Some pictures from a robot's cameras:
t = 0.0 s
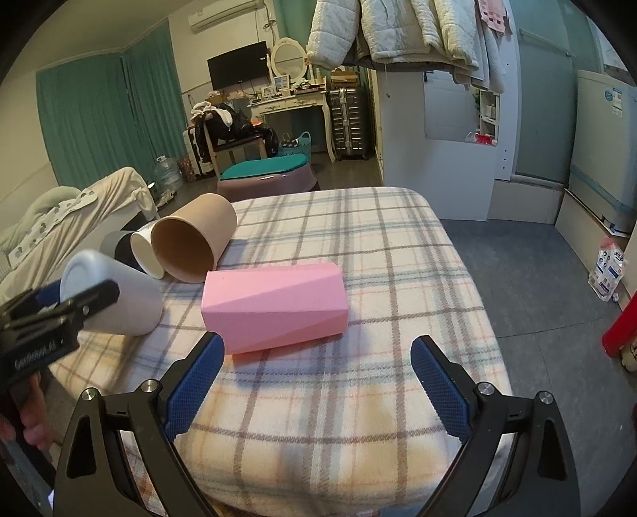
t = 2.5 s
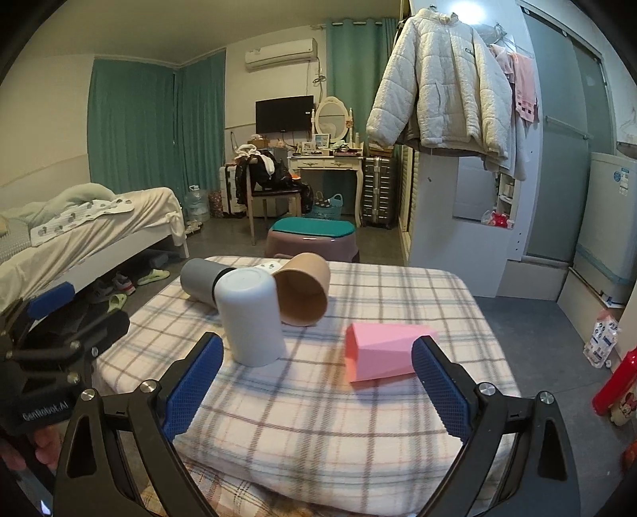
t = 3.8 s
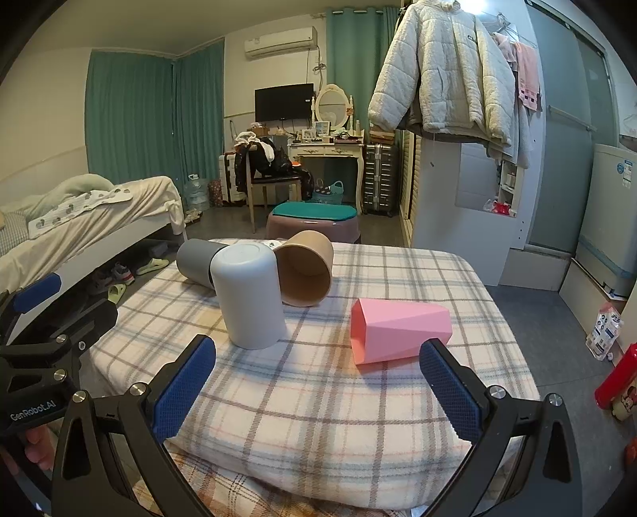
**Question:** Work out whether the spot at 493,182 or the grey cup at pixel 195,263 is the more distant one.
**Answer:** spot at 493,182

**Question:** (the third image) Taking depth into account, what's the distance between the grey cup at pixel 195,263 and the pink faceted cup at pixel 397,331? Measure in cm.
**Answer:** 29.0

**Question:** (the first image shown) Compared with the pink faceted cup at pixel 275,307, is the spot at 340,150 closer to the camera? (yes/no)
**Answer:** no

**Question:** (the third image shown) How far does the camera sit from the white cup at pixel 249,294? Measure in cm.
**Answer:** 22.4

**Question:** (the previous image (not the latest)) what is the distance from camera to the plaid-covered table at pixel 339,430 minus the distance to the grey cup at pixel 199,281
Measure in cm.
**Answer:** -15.6

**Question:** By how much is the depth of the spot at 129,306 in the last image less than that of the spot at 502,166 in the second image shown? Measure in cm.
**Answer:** 54.3

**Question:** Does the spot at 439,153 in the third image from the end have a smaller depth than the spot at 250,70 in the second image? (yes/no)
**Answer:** yes

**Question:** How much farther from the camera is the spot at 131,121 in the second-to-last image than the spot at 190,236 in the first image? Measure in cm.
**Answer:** 175.5

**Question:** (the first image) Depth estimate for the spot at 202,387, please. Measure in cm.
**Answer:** 8.2

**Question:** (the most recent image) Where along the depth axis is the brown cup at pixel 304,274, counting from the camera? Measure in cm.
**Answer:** 39.0

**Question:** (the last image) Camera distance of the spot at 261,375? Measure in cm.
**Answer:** 22.4

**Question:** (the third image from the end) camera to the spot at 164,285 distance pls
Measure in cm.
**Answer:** 27.0

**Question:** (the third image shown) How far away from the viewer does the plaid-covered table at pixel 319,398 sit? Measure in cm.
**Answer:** 20.0

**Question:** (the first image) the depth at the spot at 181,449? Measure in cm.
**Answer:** 11.9

